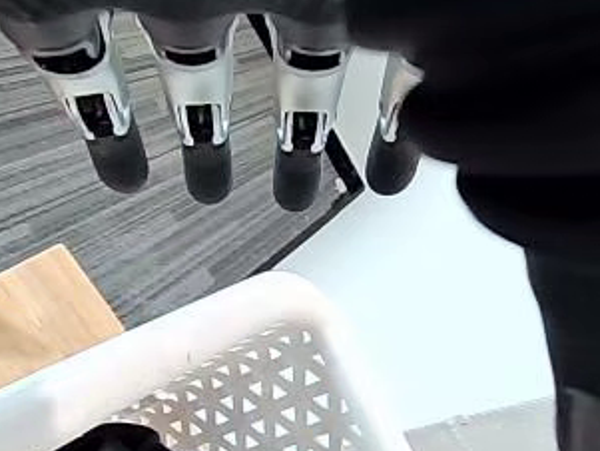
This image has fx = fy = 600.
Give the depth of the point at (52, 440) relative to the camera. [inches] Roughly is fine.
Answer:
Roughly 5 in
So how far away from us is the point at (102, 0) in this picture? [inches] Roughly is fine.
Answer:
Roughly 3 in
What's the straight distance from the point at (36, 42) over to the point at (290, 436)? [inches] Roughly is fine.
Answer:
Roughly 6 in
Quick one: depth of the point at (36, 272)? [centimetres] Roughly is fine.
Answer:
Roughly 28 cm
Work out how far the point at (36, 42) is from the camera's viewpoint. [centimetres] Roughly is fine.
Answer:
Roughly 11 cm
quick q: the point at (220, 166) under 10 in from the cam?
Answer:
Yes
